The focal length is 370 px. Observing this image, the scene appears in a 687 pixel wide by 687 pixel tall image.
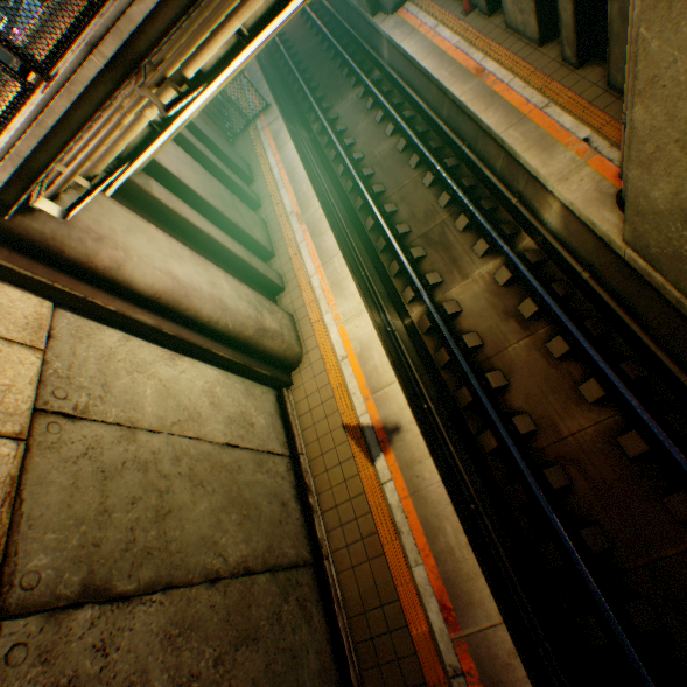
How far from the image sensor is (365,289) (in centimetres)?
953

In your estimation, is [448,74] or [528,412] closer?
[528,412]

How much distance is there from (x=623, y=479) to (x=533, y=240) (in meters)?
5.18

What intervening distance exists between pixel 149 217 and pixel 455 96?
801 centimetres

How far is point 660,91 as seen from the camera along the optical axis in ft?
11.7

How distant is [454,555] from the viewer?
19.2 feet

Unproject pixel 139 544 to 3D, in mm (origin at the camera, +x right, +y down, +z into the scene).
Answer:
(-2392, 2353, 4491)

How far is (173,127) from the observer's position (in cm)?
586

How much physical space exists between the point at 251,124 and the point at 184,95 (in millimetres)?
11898

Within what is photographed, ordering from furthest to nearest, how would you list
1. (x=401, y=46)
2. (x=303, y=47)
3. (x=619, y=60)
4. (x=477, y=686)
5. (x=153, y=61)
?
(x=303, y=47)
(x=401, y=46)
(x=619, y=60)
(x=477, y=686)
(x=153, y=61)

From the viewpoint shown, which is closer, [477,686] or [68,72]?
[68,72]

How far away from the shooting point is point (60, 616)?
11.8 feet

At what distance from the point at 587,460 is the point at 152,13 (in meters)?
8.41

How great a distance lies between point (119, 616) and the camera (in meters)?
3.98

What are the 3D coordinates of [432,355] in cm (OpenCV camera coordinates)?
(206, 26, 859)

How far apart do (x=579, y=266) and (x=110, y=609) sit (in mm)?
8896

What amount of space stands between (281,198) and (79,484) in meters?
9.94

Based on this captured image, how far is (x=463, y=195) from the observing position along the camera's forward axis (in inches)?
364

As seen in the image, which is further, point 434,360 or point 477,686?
point 434,360

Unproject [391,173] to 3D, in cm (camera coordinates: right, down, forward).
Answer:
(150, -531, 1148)

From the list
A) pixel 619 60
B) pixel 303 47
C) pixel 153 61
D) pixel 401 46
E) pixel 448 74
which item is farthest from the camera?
pixel 303 47

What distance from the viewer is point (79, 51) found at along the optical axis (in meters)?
3.54

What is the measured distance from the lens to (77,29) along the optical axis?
3392 millimetres
